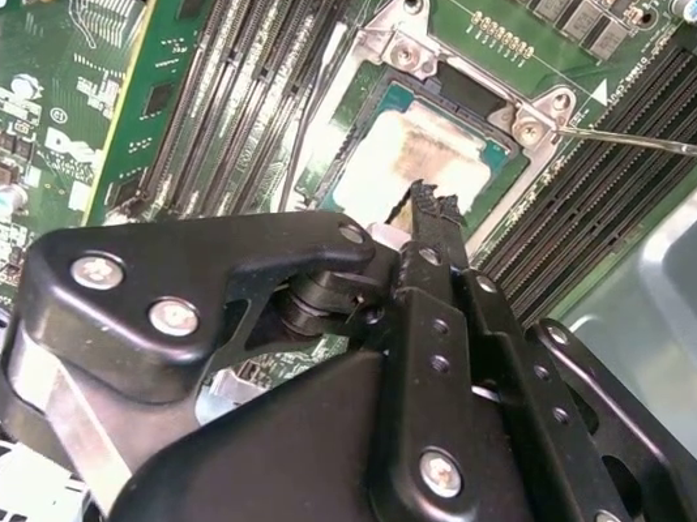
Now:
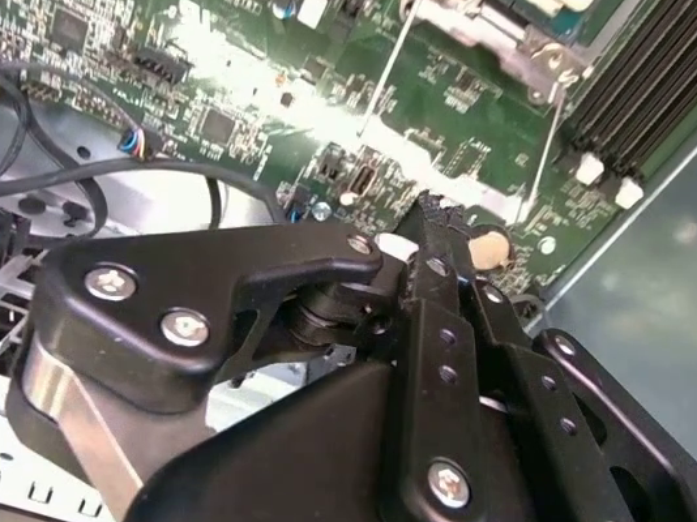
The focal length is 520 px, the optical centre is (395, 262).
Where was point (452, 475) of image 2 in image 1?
on the gripper
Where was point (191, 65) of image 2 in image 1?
hidden
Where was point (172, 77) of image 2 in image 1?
hidden
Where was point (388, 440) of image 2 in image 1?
on the gripper
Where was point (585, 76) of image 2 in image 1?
hidden
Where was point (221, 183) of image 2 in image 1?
hidden
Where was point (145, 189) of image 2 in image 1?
hidden
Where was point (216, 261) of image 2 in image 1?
on the gripper
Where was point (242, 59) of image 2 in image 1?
hidden
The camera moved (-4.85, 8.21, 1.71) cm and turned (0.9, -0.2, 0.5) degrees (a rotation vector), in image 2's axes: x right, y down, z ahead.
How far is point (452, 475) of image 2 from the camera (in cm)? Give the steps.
In image 1: it moves with the camera, so can't triangulate
Depth by eye ≈ 6.3 cm
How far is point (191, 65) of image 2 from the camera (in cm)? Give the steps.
In image 1: hidden, so can't triangulate
Depth by eye ≈ 19.0 cm
